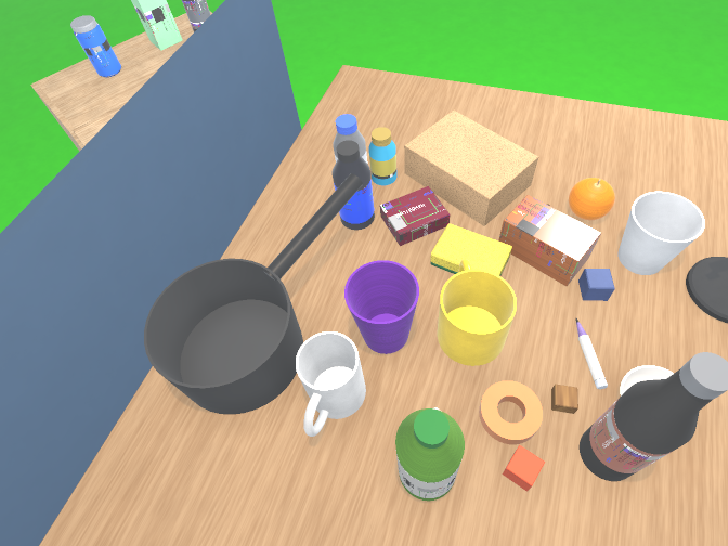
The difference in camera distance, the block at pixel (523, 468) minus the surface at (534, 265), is -17.0 centimetres.
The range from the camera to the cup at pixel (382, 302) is 63.7 centimetres.
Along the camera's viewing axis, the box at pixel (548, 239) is 63.3 centimetres out.
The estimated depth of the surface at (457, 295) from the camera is 62.1 centimetres.
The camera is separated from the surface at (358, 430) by 57.4 centimetres.
